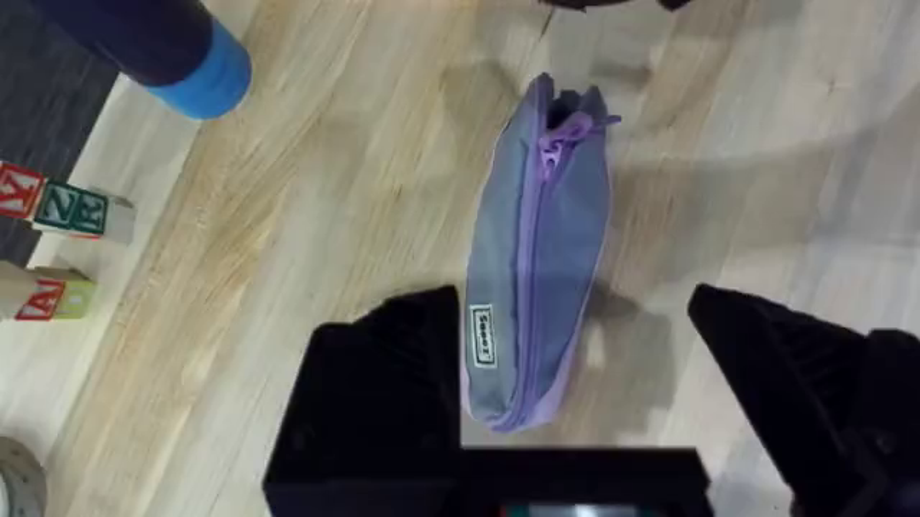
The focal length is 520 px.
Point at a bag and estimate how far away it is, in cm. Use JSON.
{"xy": [544, 206], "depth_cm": 29.6}
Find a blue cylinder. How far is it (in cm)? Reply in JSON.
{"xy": [161, 38], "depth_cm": 32.9}
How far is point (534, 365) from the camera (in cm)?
29.0
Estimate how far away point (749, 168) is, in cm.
37.8
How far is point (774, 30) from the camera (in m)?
0.389
